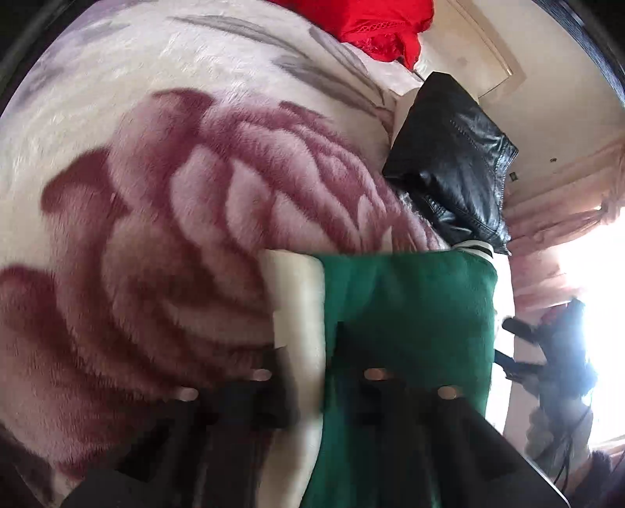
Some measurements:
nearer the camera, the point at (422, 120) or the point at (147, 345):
the point at (147, 345)
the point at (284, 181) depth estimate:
6.7 inches
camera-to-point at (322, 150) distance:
8.0 inches
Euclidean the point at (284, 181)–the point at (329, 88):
7.8 inches
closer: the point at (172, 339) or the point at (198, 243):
the point at (172, 339)
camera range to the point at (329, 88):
10.2 inches
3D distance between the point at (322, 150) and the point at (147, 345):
7.9 inches
